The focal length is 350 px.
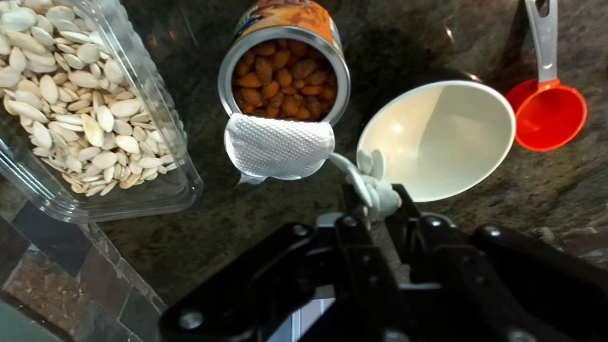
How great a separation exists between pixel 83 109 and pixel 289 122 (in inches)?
6.27

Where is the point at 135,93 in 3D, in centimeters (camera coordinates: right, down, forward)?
(-12.6, -5.8, 25.6)

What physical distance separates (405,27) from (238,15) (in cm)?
12.5

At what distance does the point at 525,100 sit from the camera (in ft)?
0.89

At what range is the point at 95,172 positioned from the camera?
285mm

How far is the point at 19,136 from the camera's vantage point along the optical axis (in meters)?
0.26

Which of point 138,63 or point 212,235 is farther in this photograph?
point 212,235

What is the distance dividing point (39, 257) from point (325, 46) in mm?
332

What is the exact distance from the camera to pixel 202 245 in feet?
1.47

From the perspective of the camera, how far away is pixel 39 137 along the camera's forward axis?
0.25 metres

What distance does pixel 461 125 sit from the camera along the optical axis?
289mm

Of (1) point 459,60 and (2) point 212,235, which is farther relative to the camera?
(2) point 212,235

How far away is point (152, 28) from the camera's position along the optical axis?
260mm

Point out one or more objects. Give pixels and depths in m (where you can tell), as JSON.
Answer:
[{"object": "popcorn", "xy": [95, 109], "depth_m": 0.261}, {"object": "transparent bowl", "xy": [185, 182]}, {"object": "red measuring cup", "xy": [546, 116], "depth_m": 0.296}]

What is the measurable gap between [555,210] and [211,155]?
40.3cm

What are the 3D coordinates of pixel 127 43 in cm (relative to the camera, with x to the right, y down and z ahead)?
(-12.2, -8.8, 23.7)

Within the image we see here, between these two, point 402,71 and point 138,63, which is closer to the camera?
point 138,63

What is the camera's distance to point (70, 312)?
1.192 feet
